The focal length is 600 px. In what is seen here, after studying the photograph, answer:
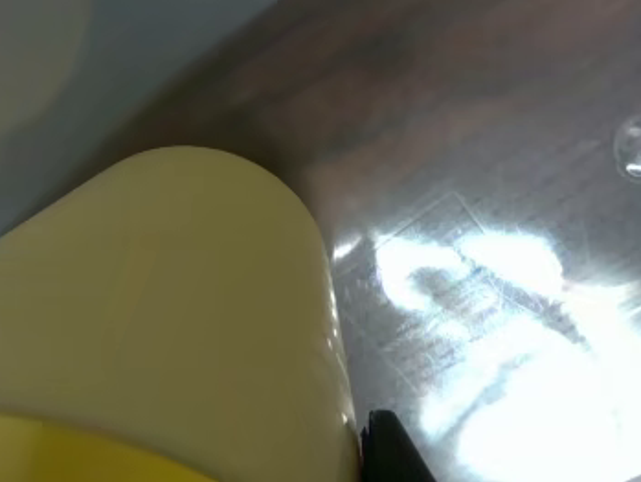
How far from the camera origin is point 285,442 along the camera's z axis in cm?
7.3

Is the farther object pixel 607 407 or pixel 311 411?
pixel 607 407

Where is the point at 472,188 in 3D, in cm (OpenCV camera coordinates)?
(3.6, -1.3, 14.1)

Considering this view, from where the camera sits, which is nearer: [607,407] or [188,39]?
[188,39]

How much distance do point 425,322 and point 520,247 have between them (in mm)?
31

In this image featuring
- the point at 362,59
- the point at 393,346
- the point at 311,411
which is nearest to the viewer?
the point at 311,411

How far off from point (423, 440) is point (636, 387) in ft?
0.192

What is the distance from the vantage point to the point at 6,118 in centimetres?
14.5

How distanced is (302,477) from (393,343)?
0.088 metres

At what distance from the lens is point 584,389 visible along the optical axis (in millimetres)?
157

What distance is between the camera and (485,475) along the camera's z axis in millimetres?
168

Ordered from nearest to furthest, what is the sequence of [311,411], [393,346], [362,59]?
[311,411], [362,59], [393,346]

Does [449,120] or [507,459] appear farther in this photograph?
[507,459]

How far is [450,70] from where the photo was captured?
13.3 cm

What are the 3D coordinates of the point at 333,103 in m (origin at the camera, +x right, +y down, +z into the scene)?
(0.003, -0.032, 0.138)

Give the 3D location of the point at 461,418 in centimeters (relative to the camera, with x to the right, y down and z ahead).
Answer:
(3.9, 4.8, 16.3)

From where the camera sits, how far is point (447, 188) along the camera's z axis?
0.142m

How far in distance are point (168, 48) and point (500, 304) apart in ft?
0.333

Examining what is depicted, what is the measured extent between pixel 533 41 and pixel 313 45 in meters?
0.049

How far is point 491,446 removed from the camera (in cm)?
16.5

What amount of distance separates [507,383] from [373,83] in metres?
0.086

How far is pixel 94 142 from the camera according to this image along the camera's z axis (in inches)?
5.71

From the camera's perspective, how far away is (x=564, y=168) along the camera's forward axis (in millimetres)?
138
